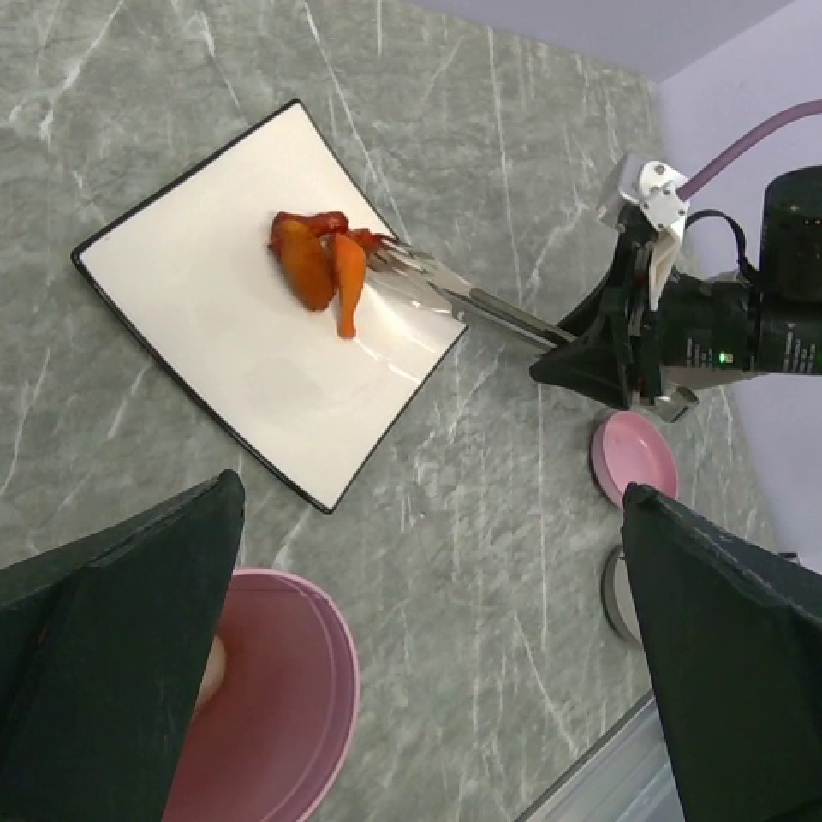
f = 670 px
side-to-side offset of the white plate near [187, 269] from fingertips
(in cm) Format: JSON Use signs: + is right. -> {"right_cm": -16.4}
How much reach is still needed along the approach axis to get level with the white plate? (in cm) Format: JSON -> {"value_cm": 25.0}
